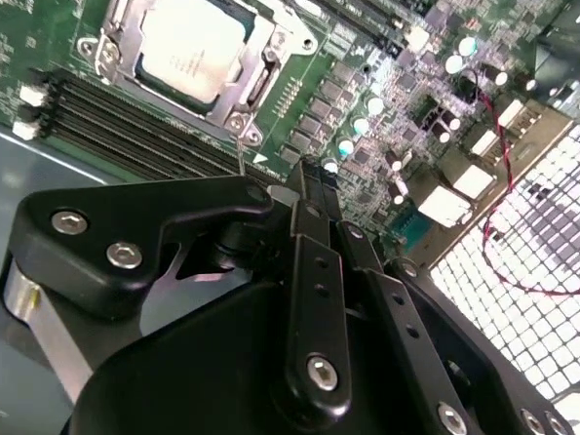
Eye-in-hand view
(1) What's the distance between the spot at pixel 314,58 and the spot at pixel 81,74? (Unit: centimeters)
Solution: 11.9 centimeters.
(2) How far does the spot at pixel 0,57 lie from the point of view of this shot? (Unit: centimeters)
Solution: 18.8 centimeters.
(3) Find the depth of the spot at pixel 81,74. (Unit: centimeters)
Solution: 19.3 centimeters.
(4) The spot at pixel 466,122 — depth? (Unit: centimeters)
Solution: 20.6 centimeters.
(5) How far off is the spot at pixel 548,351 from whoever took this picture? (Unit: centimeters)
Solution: 14.1 centimeters.
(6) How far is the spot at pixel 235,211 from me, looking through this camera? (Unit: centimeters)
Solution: 10.2 centimeters.
